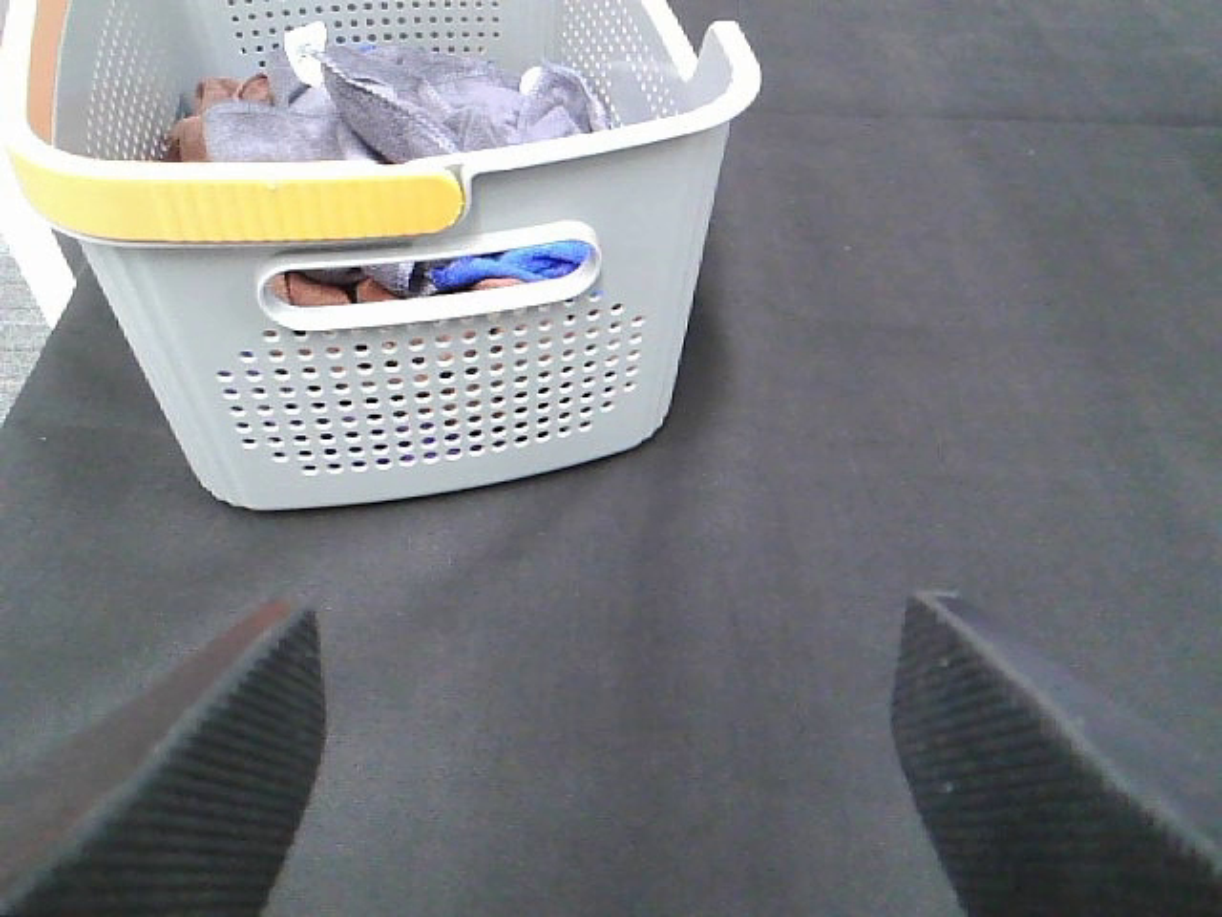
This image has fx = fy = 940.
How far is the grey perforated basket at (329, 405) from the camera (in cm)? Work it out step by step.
True size ~ 22.4 cm
Edges: (86, 254), (701, 254)
Size in pixels = 701 - 86 = 615 px
Depth = focal length * true size / size in pixels = 940 * 22.4 / 615 = 34.2 cm
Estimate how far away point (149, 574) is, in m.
0.412
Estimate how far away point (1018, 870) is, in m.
0.092
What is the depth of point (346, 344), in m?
0.355
